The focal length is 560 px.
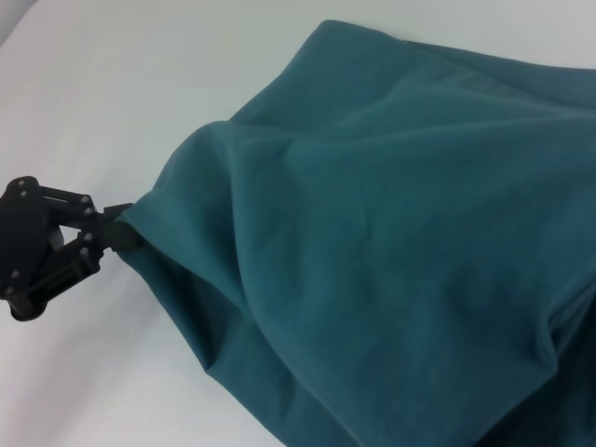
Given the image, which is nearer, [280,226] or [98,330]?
[280,226]

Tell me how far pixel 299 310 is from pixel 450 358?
70 mm

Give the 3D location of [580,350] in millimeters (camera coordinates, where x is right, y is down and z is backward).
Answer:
(113, 51, -233)

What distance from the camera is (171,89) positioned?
506 mm

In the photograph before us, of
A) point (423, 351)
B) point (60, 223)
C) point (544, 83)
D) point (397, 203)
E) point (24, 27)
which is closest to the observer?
point (423, 351)

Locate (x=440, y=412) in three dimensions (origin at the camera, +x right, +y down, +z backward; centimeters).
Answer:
(5.3, 7.2, -22.0)

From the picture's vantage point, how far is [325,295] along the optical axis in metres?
0.258

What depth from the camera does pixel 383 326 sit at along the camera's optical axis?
0.243 metres

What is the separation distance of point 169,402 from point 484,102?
25.6 centimetres

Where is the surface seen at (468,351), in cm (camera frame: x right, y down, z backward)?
(6.6, 5.0, -22.7)

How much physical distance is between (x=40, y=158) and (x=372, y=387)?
0.455 m

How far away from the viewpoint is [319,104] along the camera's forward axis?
388 mm

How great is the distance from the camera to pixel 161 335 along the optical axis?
1.231 ft

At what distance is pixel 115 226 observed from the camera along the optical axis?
351 millimetres

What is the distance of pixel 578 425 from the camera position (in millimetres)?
227

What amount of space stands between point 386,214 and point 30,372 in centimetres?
30.5

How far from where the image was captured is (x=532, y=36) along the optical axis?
346mm

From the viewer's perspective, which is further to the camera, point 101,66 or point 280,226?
point 101,66

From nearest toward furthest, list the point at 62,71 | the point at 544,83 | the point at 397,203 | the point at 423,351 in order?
1. the point at 423,351
2. the point at 397,203
3. the point at 544,83
4. the point at 62,71

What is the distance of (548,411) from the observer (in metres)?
0.229

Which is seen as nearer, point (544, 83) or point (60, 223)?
point (544, 83)

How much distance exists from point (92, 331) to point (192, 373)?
0.104 metres

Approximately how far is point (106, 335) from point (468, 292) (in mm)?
267
